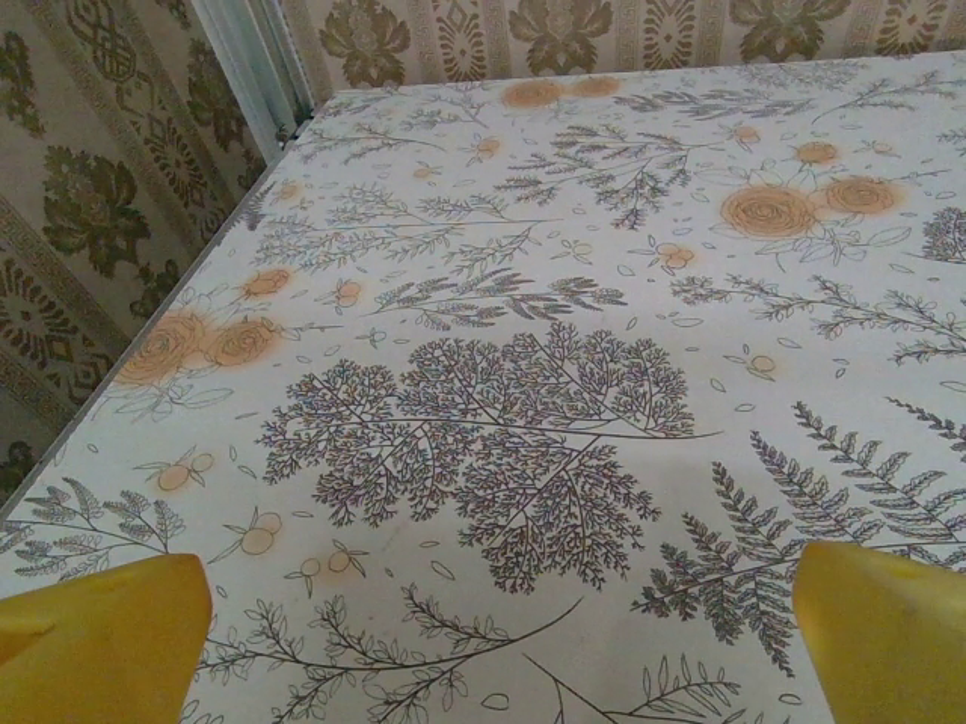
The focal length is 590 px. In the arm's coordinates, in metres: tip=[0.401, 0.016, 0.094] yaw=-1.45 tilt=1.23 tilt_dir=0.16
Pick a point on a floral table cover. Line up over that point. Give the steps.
Floral table cover: pixel (501, 414)
Where the gripper would land: (538, 709)
Offset right in the picture ≈ -0.007 m
Offset up in the picture ≈ 0.094 m
Picture right, in the arm's axes = (cos(yaw), sin(yaw)) = (cos(-1.45), sin(-1.45)) = (0.121, -0.993)
Picture up, in the arm's axes = (-sin(yaw), cos(yaw)) = (0.993, 0.121)
Move = offset right × picture right + offset up × picture up = -0.007 × (0.121, -0.993) + 0.094 × (0.993, 0.121) = (0.092, 0.018) m
Goal = tip + move = (0.401, 0.016) + (0.092, 0.018) = (0.493, 0.034) m
Distance to move = √(0.092² + 0.018²) = 0.094 m
Lined up already (within 0.02 m)? 0.094 ≥ 0.02, so no
